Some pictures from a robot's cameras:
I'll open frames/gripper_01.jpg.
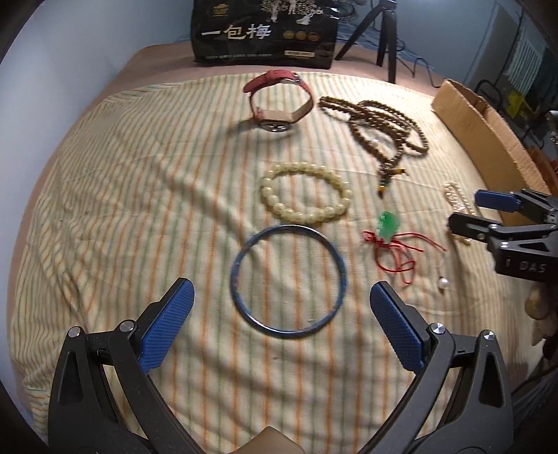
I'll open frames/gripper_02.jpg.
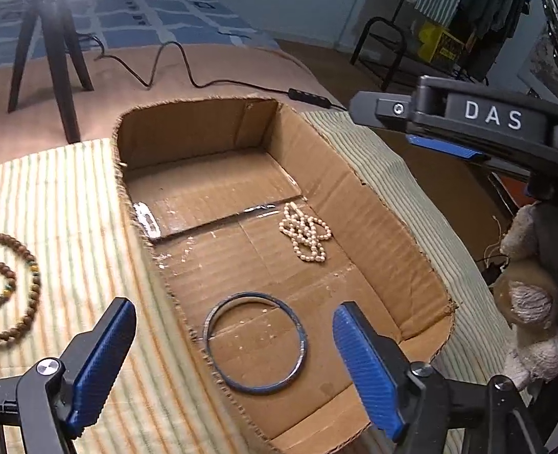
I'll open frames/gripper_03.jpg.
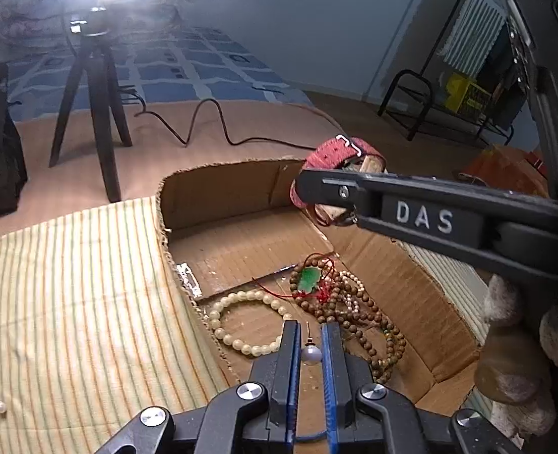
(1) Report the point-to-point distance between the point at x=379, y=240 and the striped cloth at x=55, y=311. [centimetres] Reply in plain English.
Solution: About 28.4 centimeters apart.
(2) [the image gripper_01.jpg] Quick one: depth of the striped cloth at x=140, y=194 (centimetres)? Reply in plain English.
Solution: It's roughly 14.4 centimeters from the lens.
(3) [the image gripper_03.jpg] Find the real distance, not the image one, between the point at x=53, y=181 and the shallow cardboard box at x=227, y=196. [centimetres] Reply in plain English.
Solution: About 21.8 centimeters, straight-line.
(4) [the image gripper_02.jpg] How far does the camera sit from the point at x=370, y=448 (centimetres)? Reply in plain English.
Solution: The point at x=370, y=448 sits about 18.0 centimeters away.
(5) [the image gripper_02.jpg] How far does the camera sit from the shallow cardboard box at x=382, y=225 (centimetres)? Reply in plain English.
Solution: Looks like 24.9 centimeters.
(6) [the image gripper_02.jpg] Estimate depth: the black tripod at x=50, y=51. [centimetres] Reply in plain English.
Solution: Somewhere near 20.6 centimeters.
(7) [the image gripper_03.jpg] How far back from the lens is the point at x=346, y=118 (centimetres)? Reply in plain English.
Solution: 162.4 centimeters.
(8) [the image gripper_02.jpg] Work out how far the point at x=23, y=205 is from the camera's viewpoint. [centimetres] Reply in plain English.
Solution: That's 19.5 centimeters.
